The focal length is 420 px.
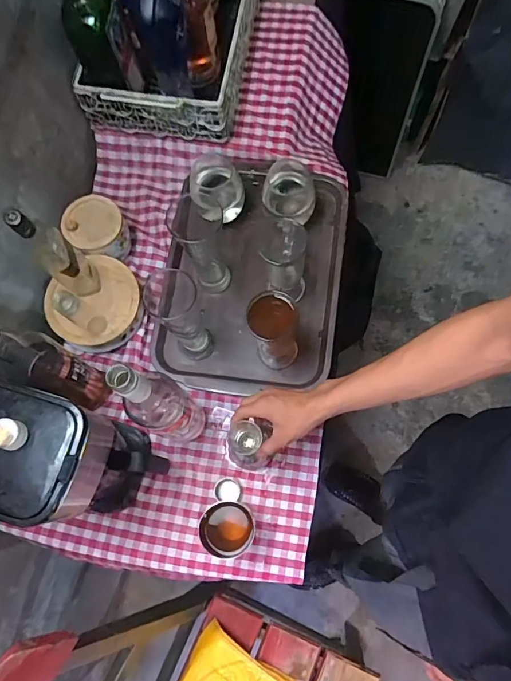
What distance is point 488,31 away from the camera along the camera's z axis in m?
1.166

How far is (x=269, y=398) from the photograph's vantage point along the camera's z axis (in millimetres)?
545

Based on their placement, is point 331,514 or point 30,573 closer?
point 30,573

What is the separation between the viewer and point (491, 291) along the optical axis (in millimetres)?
1372

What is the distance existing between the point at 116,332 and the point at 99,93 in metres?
0.393

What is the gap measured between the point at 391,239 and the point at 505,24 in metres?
0.600

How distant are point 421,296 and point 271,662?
3.811 feet

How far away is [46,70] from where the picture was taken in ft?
2.364

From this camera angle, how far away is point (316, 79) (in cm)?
87.2

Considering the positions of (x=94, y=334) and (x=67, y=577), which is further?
(x=67, y=577)

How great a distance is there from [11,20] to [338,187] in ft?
1.750

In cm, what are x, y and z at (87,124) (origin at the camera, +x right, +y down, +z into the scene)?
(-28.9, -36.6, 80.4)

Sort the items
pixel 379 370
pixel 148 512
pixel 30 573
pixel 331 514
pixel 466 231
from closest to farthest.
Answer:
pixel 379 370 → pixel 148 512 → pixel 30 573 → pixel 331 514 → pixel 466 231

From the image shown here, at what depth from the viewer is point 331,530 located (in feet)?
4.065

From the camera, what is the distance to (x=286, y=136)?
81.0 centimetres

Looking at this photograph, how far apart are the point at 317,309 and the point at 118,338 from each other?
1.105ft

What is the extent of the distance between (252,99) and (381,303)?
2.667ft

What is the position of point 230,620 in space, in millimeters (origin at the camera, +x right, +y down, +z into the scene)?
(-51, 583, 798)

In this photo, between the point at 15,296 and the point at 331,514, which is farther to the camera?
the point at 331,514

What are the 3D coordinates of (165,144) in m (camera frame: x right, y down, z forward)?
(-0.159, -0.344, 0.819)

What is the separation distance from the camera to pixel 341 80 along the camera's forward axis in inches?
35.80

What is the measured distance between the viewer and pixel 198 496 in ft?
2.085

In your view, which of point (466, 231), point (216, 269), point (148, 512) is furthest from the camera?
point (466, 231)
